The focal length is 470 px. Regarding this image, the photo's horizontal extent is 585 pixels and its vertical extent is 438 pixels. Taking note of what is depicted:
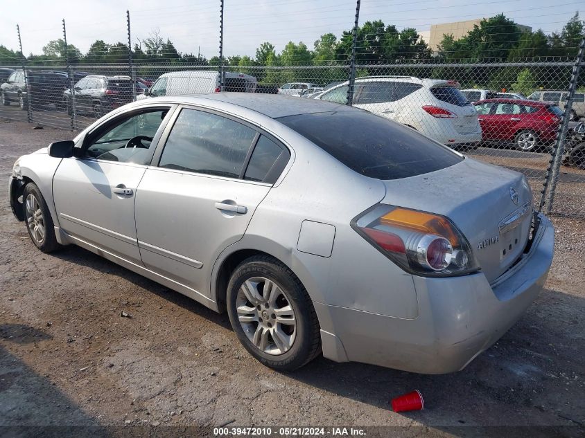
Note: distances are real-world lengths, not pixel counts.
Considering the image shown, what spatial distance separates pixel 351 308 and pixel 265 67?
6488 mm

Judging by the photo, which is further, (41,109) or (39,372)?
(41,109)

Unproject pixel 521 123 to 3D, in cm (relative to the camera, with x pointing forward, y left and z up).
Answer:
(1285, -622, 260)

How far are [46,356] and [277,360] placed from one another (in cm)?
147

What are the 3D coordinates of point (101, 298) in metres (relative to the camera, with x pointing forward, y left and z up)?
(3.75, 1.51, -0.63)

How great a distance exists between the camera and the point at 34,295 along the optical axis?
3773mm

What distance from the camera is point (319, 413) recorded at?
98.2 inches

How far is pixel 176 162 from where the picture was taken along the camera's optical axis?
3297 millimetres

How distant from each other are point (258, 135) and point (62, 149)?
201 centimetres

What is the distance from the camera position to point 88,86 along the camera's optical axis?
15724 millimetres

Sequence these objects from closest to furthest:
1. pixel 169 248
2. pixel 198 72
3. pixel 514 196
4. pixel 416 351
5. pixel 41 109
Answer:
pixel 416 351, pixel 514 196, pixel 169 248, pixel 198 72, pixel 41 109

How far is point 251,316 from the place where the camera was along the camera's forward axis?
2860mm

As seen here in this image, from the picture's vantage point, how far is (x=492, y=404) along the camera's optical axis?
2597 mm

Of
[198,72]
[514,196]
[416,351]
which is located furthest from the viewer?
[198,72]

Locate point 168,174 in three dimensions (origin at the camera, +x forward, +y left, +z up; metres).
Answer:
(3.27, 0.85, 0.31)

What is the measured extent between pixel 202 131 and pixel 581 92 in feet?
64.2

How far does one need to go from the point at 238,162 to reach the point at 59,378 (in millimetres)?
1640

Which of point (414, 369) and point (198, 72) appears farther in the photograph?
point (198, 72)

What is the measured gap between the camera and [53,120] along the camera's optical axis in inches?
646

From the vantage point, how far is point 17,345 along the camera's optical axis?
3.06 metres

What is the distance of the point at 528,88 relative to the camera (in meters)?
22.7

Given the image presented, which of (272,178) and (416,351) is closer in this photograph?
(416,351)

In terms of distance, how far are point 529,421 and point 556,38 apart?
921 centimetres
